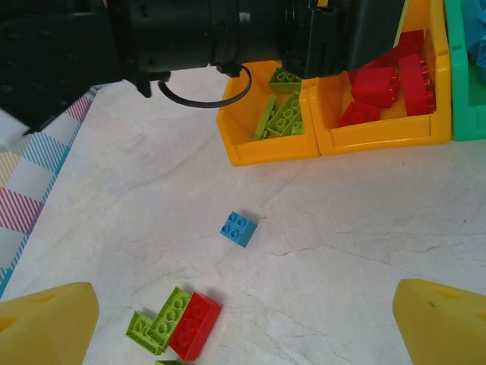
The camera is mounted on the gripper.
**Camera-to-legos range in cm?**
35.7 centimeters

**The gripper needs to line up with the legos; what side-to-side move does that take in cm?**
Left by 0.4 centimeters

